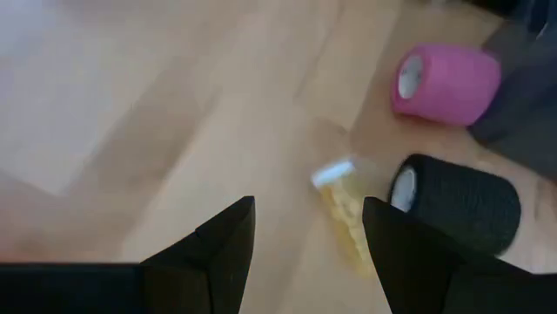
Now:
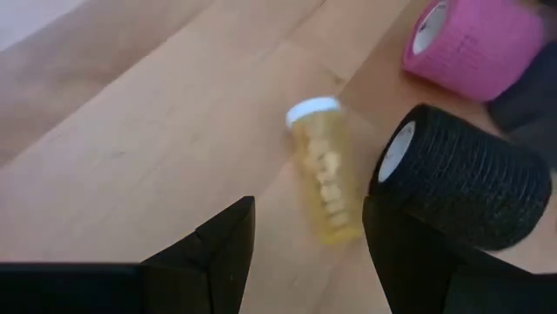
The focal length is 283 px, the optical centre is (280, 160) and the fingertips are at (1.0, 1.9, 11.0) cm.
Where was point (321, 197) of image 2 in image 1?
[351, 238]
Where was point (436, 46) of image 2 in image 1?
[419, 94]
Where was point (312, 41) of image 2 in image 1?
[314, 100]
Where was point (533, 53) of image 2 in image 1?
[497, 87]
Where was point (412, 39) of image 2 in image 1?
[396, 82]
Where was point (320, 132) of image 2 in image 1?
[340, 186]
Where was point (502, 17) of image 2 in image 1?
[467, 64]
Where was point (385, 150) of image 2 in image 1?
[393, 186]
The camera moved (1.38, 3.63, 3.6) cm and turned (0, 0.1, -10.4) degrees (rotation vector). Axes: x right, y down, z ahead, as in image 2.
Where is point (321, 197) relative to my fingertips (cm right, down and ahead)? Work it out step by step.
Same point in image 1: (351, 238)
Lens distortion: small
Without the rotation = (351, 238) rotated by (0, -0.1, 10.4) degrees = (335, 249)
Disparity in y = 249 - 197 = 52 px
Pixels from centre = 249 - 160 = 89 px
Depth = (focal length × move down - pixels from centre × move ahead) / disparity = (283 × 3.63 - 89 × 3.6) / 52 = (1027.29 - 320.4) / 52 = 706.89 / 52 = 13.6 cm
Right of the camera = (x - centre x) × depth / focal length = (321 - 280) × 13.6 / 283 = 2.0 cm
Down from the camera = (y - centre y) × depth / focal length = (197 - 160) × 13.6 / 283 = 1.8 cm
Offset = (right, down, depth) - fingertips = (2.0, 1.8, 13.6) - (1.0, 1.9, 11.0) = (1.0, -0.1, 2.6) cm
Between the fingers? no
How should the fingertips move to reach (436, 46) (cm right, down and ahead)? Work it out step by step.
Same point in image 1: (419, 94)
Lens distortion: small
Without the rotation = (419, 94) rotated by (0, -0.1, 10.4) degrees = (428, 120)
Disparity in y = 120 - 46 = 74 px
Pixels from centre = 120 - 160 = -40 px
Depth = (focal length × move down - pixels from centre × move ahead) / disparity = (283 × 3.63 - (-40) × 3.6) / 74 = (1027.29 - (-144)) / 74 = 1171.29 / 74 = 15.8 cm
Right of the camera = (x - centre x) × depth / focal length = (436 - 280) × 15.8 / 283 = 8.7 cm
Down from the camera = (y - centre y) × depth / focal length = (46 - 160) × 15.8 / 283 = -6.4 cm
Offset = (right, down, depth) - fingertips = (8.7, -6.4, 15.8) - (1.0, 1.9, 11.0) = (7.7, -8.3, 4.8) cm
Between the fingers? no
